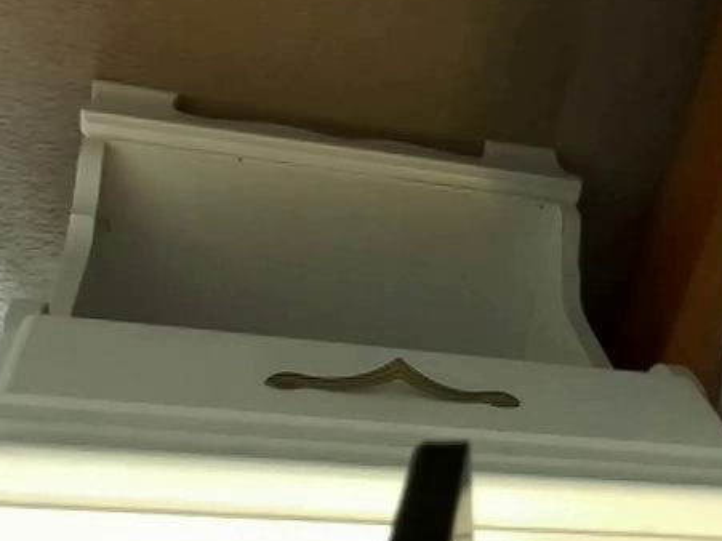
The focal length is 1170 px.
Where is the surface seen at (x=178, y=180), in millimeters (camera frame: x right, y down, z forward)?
(-160, -81, 1115)

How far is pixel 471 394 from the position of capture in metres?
0.657

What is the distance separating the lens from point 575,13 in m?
1.152

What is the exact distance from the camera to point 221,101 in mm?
1159

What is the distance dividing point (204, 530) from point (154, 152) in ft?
2.074

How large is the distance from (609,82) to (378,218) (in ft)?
0.911

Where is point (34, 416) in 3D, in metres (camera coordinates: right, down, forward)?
(-0.144, 0.067, 0.563)

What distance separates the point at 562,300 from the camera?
108.0 cm

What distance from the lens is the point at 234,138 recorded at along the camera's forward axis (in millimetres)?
1113

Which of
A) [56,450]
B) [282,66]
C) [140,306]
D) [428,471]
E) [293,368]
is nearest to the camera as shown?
[428,471]

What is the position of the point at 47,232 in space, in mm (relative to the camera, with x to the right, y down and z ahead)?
(-291, -34, 1191)

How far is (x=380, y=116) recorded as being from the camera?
3.858ft

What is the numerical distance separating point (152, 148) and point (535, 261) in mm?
364

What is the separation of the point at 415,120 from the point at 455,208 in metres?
0.101

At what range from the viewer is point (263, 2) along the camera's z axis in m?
1.130

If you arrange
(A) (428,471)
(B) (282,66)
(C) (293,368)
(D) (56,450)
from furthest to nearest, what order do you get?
(B) (282,66) > (C) (293,368) > (D) (56,450) > (A) (428,471)

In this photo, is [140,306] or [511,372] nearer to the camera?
[511,372]

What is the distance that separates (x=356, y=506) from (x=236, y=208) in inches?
23.62

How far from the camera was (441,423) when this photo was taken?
0.618 m

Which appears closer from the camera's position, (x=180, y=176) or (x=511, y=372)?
(x=511, y=372)

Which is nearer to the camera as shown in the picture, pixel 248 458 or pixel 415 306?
pixel 248 458

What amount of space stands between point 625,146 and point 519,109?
12.0 centimetres

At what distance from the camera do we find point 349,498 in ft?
1.772
